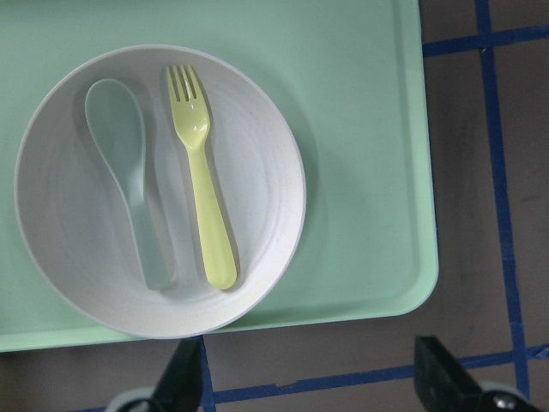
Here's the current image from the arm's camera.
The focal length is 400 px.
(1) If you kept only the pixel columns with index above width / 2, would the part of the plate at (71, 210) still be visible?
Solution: no
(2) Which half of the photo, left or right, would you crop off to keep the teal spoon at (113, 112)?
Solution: right
